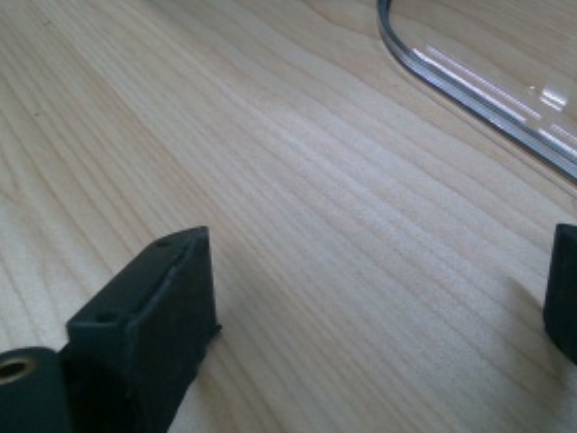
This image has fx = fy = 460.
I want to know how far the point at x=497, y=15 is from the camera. 147 mm
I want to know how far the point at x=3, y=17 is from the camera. 166 mm
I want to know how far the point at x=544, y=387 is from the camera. 90 mm
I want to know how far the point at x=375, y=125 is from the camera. 128 mm
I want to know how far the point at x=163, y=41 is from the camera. 154 mm
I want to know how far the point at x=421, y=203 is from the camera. 114 mm
